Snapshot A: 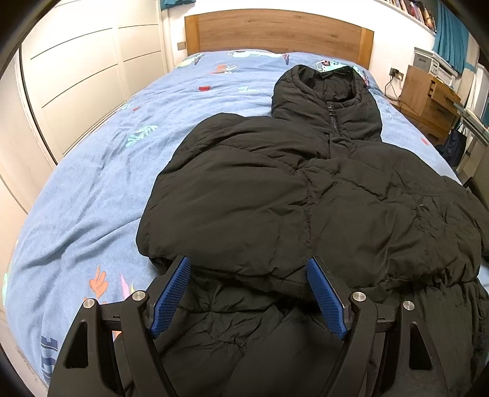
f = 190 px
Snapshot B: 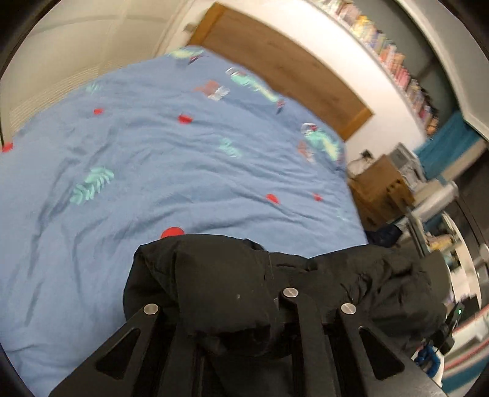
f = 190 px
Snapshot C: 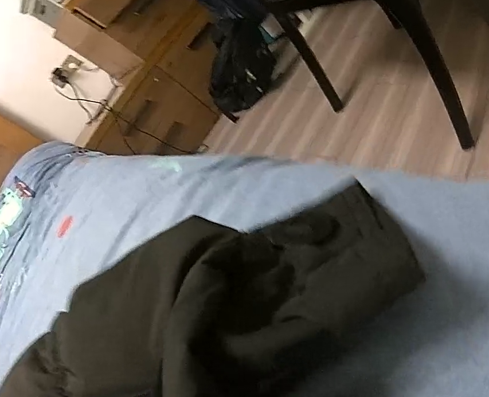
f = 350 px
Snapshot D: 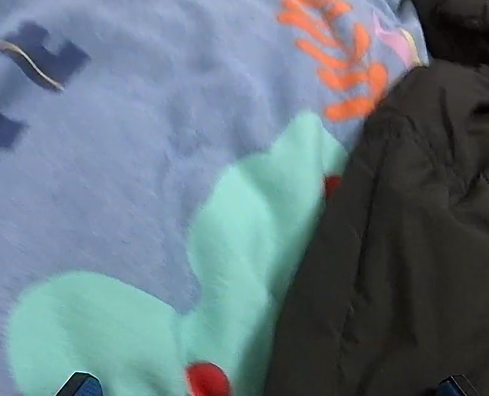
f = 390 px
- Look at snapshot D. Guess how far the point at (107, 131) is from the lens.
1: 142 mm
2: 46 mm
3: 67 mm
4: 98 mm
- 1
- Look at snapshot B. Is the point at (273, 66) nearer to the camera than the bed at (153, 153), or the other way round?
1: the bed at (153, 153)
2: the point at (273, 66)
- 1
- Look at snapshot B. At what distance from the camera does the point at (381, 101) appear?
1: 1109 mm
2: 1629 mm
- 1
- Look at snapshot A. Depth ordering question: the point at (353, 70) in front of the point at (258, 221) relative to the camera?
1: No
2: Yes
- 1
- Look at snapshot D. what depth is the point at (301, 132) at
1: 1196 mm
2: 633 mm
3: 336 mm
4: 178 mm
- 4
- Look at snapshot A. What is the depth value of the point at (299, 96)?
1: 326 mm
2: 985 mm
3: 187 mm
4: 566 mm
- 1
